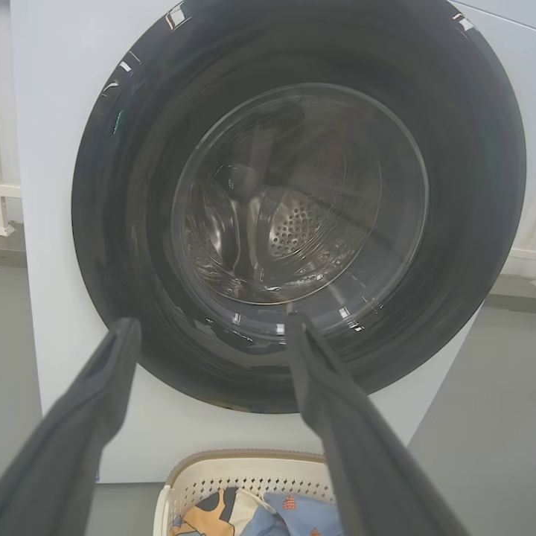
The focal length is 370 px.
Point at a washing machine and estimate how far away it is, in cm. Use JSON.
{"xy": [286, 150], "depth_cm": 39.3}
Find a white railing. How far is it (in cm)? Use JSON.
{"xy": [5, 192], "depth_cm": 103.0}
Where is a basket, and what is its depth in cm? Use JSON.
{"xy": [284, 471], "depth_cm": 51.2}
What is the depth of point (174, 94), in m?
0.309
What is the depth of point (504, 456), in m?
0.714
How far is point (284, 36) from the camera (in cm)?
30.0
